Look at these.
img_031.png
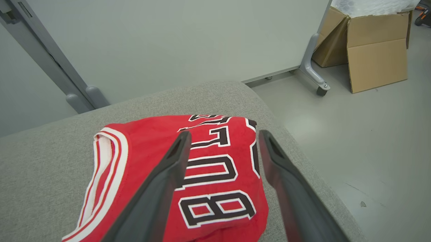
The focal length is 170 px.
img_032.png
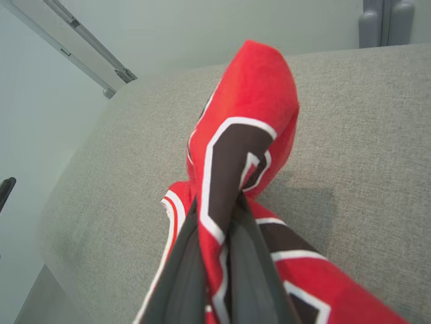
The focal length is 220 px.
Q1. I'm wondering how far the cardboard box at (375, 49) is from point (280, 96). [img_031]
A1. That's roughly 539 mm.

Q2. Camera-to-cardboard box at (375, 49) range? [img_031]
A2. Close to 822 mm.

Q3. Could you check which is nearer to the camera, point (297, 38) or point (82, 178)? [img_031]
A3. Point (82, 178), it seems.

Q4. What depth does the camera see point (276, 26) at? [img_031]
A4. 637 mm from the camera.

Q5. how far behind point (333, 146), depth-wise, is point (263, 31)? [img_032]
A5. Looks like 355 mm.

